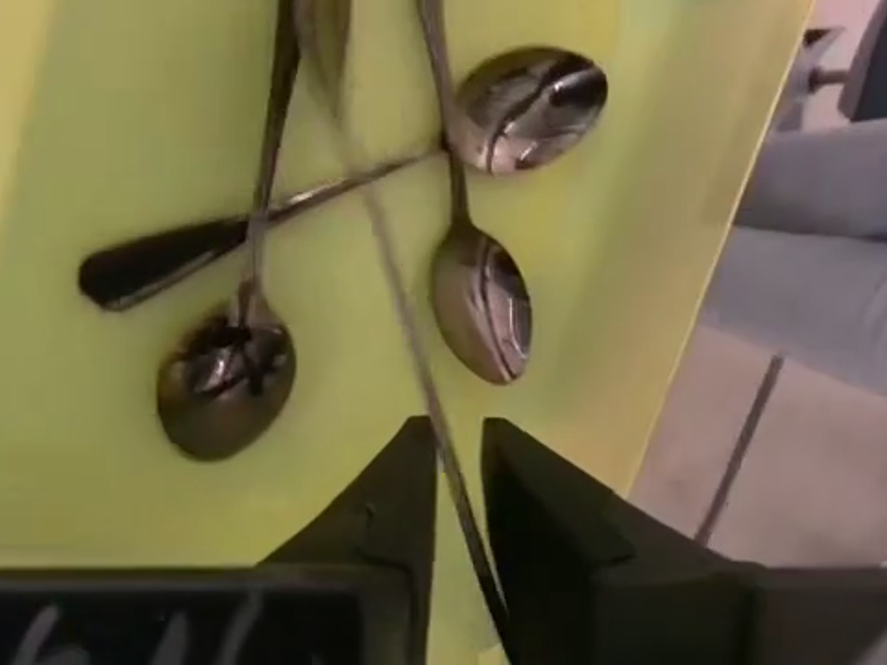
Q1. What's the depth to the yellow tray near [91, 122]? Answer in a sentence.
A1. In this image, the depth of the yellow tray is roughly 151 millimetres.

Q2. how much do we translate the arm in the plane perpendicular to the gripper's axis to target the yellow tray
Answer in a sentence.
A2. Centering the claw on the yellow tray means moving it 90 millimetres to the left and 55 millimetres up.

Q3. How much reach is still needed along the approach axis to get level with the spoon near [226, 375]? Answer in a sentence.
A3. Moving straight along its axis, the tool tip reaches the level of the spoon near [226, 375] after 69 millimetres.

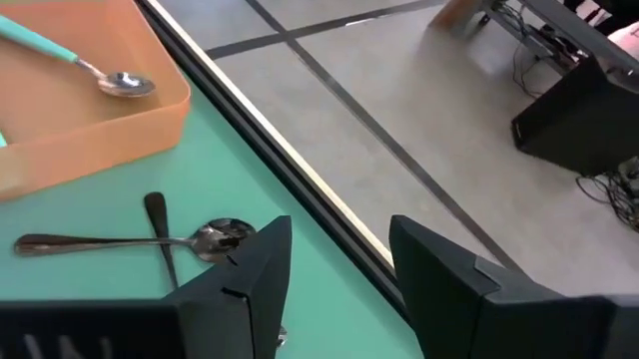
Q4. What's the depth to the mint-teal spoon? Answer in a sentence.
A4. In this image, the depth of the mint-teal spoon is roughly 317 millimetres.

Q5. how much do we translate the arm in the plane perpendicular to the gripper's axis to target the mint-teal spoon
Answer in a sentence.
A5. Centering the claw on the mint-teal spoon means moving it 202 millimetres to the left and 30 millimetres up.

Q6. How much reach is still needed along the approach axis to get level with the thin dark handle near [154, 198]? Answer in a sentence.
A6. Moving straight along its axis, the tool tip reaches the level of the thin dark handle near [154, 198] after 166 millimetres.

